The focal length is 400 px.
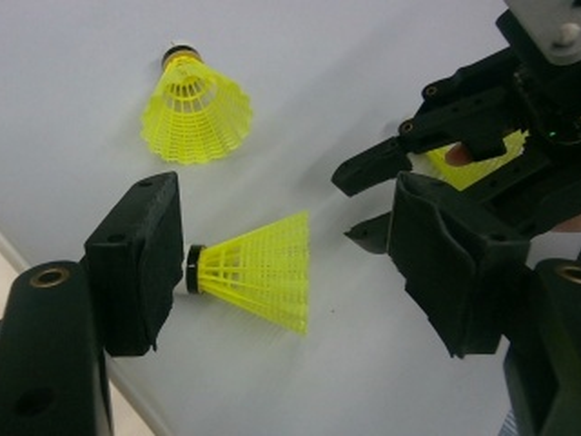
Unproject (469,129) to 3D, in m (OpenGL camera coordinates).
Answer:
(0.087, 0.043, -0.200)

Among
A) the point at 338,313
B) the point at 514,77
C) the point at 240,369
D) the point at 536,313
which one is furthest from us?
the point at 338,313

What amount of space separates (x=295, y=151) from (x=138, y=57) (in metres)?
0.127

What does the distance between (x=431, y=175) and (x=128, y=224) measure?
254 millimetres

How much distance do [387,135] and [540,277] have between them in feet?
0.790

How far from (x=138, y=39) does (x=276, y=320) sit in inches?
8.58

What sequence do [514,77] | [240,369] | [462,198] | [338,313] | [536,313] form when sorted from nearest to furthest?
[536,313], [462,198], [514,77], [240,369], [338,313]

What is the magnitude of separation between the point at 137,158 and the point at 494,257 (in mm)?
214

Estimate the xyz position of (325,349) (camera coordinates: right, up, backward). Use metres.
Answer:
(0.020, -0.075, -0.227)

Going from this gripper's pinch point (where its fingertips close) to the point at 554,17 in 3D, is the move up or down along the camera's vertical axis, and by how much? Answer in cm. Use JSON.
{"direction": "up", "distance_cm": 5.5}

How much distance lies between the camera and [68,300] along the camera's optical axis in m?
0.064

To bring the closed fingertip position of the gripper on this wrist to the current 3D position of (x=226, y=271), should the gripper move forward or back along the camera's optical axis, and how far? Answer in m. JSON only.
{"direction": "forward", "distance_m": 0.091}

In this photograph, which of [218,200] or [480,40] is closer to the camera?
[218,200]

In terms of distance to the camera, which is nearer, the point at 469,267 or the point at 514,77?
the point at 469,267

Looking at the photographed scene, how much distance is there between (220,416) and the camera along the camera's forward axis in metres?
0.199

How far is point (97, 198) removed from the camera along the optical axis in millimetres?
221

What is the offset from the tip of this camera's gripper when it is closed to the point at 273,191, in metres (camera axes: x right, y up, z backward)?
(-0.008, 0.012, -0.148)

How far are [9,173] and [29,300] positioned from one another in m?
0.191

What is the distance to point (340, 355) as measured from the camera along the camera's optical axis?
0.229 m

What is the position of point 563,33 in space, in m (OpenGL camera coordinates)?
(0.078, 0.053, -0.118)

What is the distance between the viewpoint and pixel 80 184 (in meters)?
0.221

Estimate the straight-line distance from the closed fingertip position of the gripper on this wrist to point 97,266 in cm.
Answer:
5.0

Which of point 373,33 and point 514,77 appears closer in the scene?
point 514,77

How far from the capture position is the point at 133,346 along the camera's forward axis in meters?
0.077

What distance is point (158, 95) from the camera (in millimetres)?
207

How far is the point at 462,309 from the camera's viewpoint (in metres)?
0.081

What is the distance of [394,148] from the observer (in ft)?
0.681
